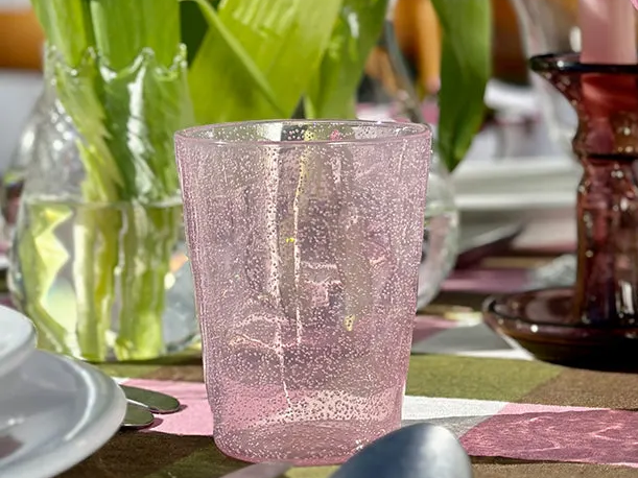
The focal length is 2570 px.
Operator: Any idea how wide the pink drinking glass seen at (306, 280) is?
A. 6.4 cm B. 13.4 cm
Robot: A.
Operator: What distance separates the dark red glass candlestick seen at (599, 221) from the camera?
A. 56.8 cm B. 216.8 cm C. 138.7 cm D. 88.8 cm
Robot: D.
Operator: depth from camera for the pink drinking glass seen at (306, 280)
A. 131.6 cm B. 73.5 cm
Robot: B.
